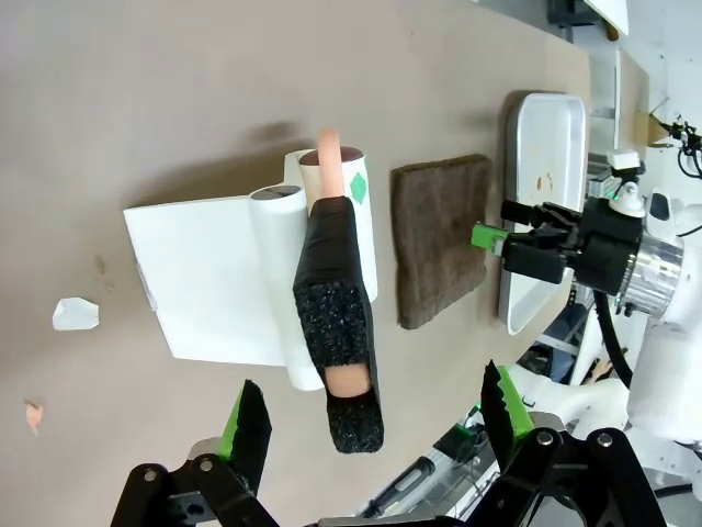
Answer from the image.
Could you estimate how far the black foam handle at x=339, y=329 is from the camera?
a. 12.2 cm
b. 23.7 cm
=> a.
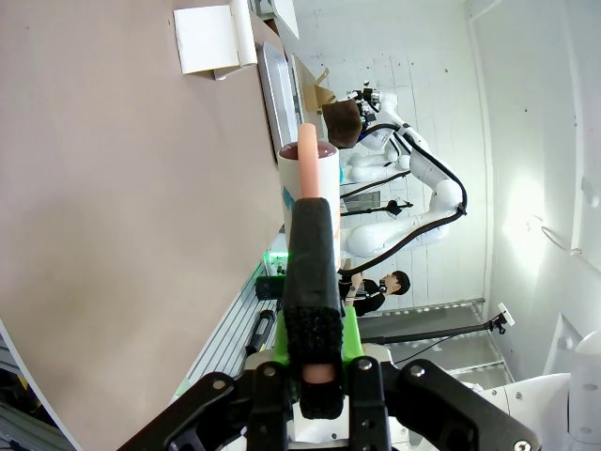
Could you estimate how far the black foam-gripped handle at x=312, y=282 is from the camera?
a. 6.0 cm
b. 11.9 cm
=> b.
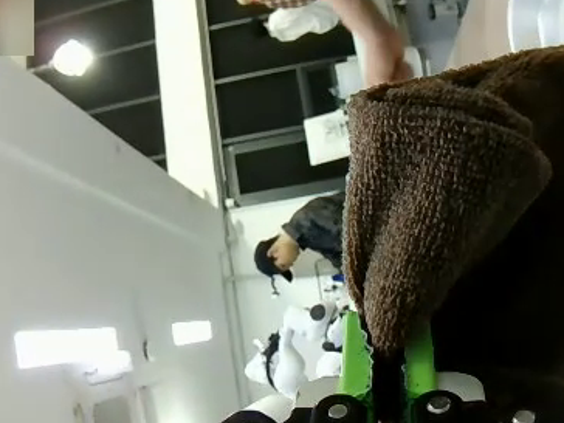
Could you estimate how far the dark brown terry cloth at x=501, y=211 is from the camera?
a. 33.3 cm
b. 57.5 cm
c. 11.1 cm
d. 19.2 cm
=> c.
